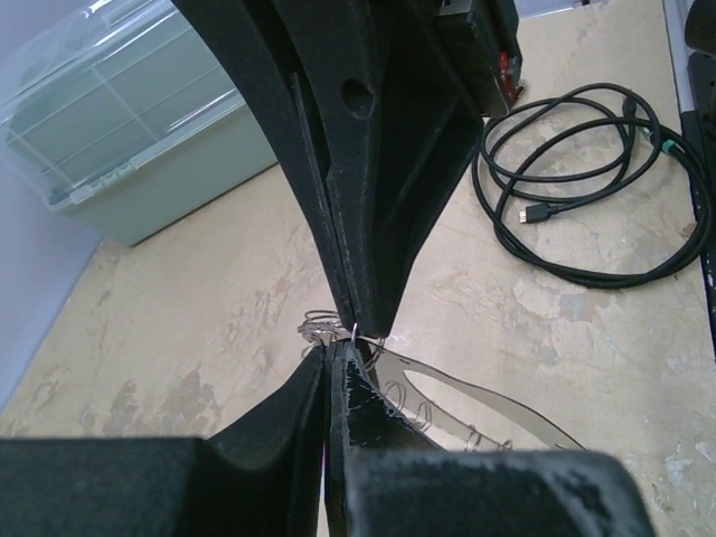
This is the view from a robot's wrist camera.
**At what distance from the camera does the spot at pixel (595, 319) appear?**
About 35.9 centimetres.

**Estimate depth: the spot at pixel (83, 426).**
About 49.9 centimetres.

**Along the viewing direction, how far away is the spot at pixel (667, 332)?**
About 33.5 centimetres.

**What depth would a depth sensor at the camera report for the spot at pixel (352, 210)?**
About 13.2 centimetres.

**Estimate the camera's range to the spot at pixel (497, 67).**
About 13.9 centimetres.

**I'm checking: the spot at pixel (430, 423) further than 20 centimetres from the camera? Yes or no?**
Yes.

**Distance from the spot at pixel (708, 486) to the spot at pixel (83, 426)?**
About 54.4 centimetres.

